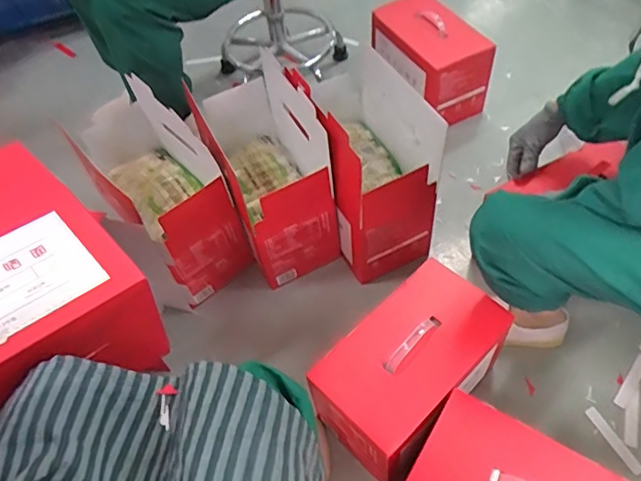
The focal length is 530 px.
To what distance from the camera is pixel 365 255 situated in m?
1.050

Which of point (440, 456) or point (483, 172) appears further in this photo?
point (483, 172)

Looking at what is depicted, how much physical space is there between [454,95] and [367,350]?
80.1 cm

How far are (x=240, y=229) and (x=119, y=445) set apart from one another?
590mm

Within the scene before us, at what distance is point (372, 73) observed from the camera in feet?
3.585

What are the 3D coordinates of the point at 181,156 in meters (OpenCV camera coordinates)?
(-0.306, -0.185, 1.165)

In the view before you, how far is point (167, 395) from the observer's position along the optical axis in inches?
21.98

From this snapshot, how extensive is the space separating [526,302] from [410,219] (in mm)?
318

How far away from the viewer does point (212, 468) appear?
1.446 feet

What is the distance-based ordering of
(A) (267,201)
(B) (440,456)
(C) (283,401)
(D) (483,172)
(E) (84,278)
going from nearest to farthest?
(C) (283,401) → (E) (84,278) → (B) (440,456) → (A) (267,201) → (D) (483,172)

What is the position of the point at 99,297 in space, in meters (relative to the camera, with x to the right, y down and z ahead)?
(-0.250, 0.064, 0.598)

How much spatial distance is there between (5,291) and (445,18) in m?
1.138

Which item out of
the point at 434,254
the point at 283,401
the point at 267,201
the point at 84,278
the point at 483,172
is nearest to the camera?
the point at 283,401

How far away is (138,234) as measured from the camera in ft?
2.937

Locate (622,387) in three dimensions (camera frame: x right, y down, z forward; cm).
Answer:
(54.9, 26.8, 96.3)

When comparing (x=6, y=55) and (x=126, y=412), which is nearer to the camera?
(x=126, y=412)

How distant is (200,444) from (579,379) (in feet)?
2.572

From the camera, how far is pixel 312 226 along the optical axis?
40.72 inches

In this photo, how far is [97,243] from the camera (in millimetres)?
731

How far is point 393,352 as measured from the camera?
2.627 ft

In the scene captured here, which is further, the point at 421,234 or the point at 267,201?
the point at 421,234

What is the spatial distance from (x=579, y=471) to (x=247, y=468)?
19.36 inches

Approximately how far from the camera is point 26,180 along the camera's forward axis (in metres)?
0.698
